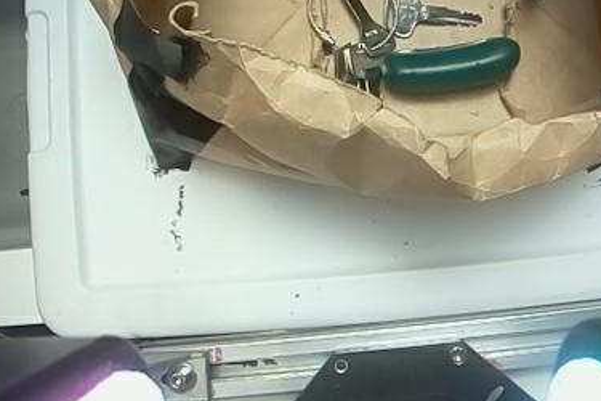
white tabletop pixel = (382, 246)
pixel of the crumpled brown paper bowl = (334, 135)
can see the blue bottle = no
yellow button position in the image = yellow button not visible
